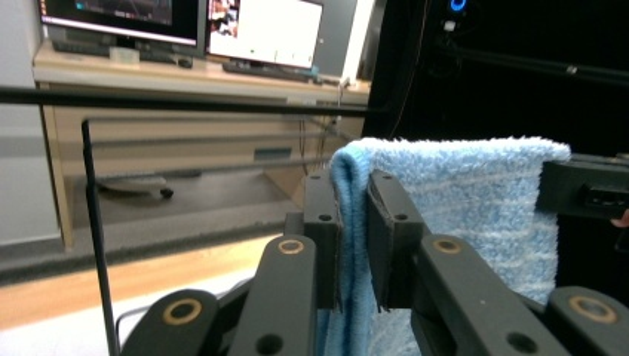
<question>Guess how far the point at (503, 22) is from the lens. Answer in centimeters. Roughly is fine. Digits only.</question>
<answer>123</answer>
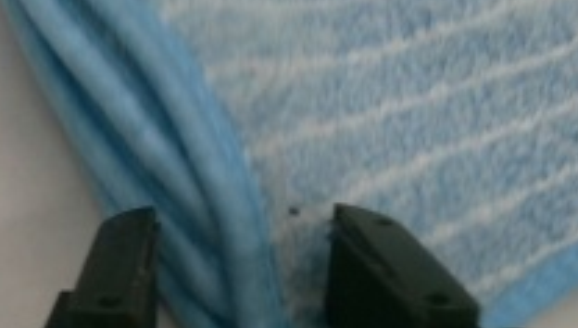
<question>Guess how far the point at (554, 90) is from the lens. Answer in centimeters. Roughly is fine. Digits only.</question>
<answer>15</answer>
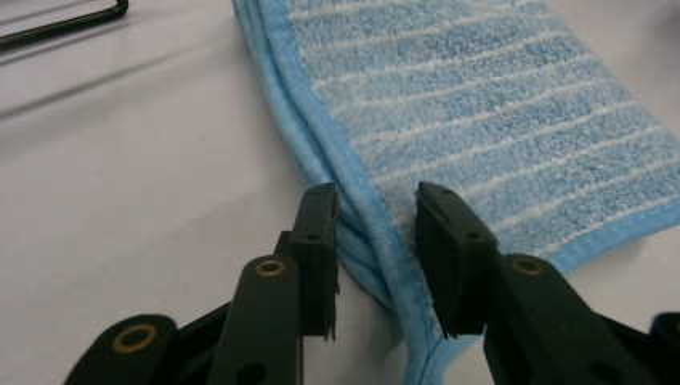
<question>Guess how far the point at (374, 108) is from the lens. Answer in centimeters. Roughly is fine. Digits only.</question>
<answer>12</answer>
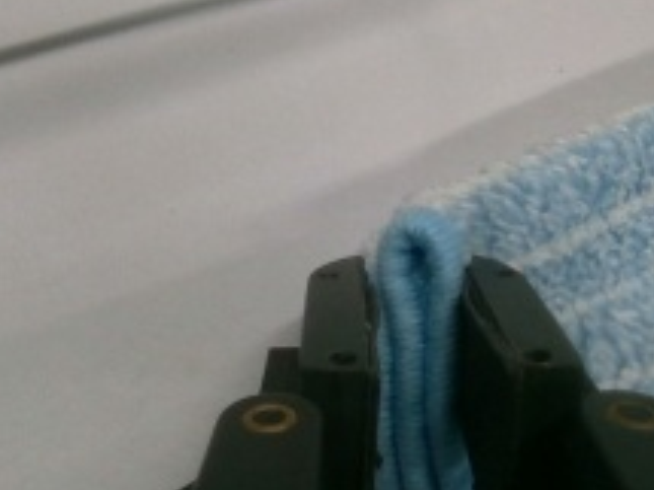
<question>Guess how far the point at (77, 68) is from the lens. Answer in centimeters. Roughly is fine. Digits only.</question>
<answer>12</answer>
